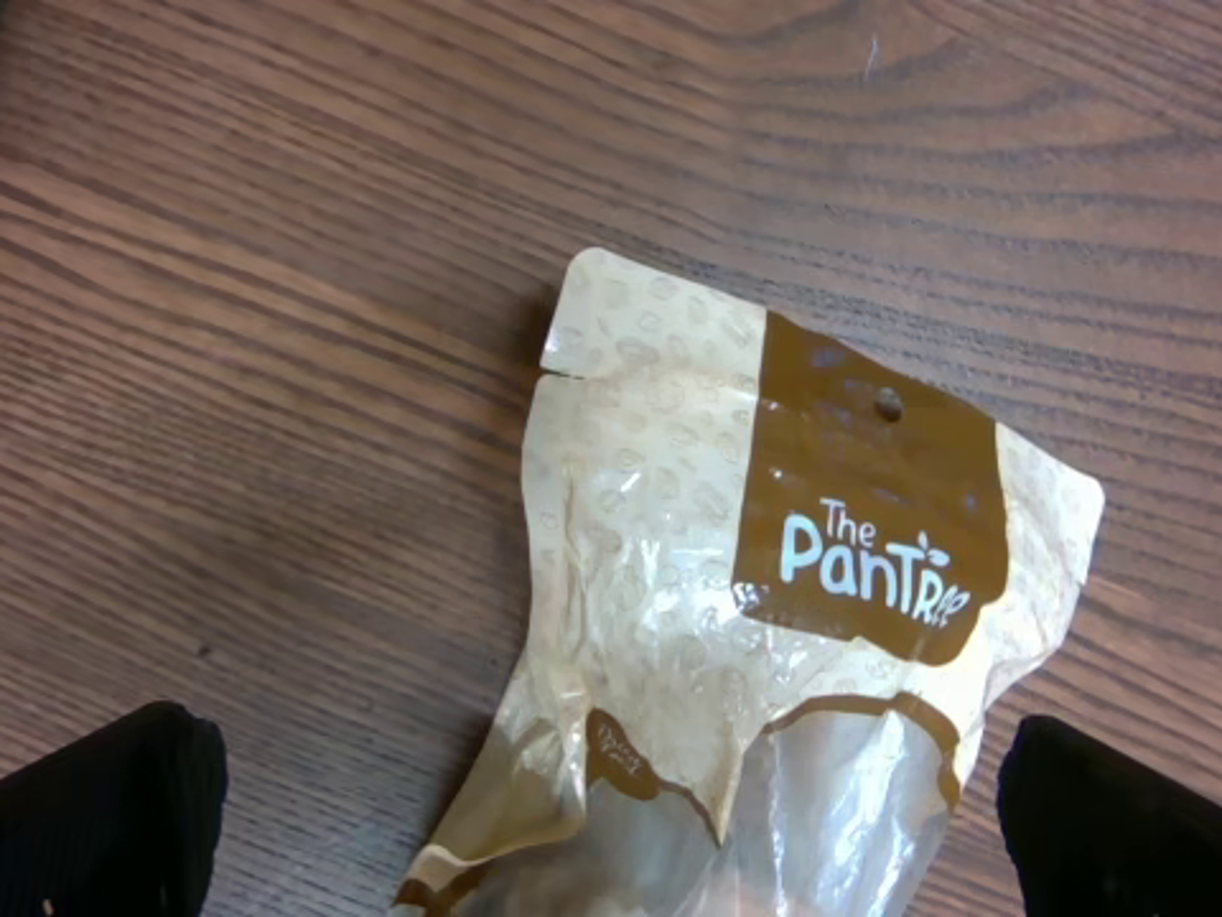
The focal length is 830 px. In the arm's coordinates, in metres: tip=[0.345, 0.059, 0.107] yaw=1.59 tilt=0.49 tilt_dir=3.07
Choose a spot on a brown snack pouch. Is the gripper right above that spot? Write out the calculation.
Brown snack pouch: pixel (813, 538)
Where the gripper would land: (583, 646)
Error right in the image ≈ 0.043 m
Error up in the image ≈ 0.021 m
Image right, in the arm's axes = (cos(yaw), sin(yaw)) = (cos(1.59), sin(1.59)) = (-0.019, 1.000)
Image up, in the arm's axes = (-sin(yaw), cos(yaw)) = (-1.000, -0.019)
Move = error right × image right + error up × image up = 0.043 × (-0.019, 1.000) + 0.021 × (-1.000, -0.019) = (-0.022, 0.043) m
Goal = tip + move = (0.345, 0.059) + (-0.022, 0.043) = (0.323, 0.102) m
Distance to move = √((-0.022)² + 0.043²) = 0.048 m
Lined up (within 0.02 m)? 0.048 ≥ 0.02, so no
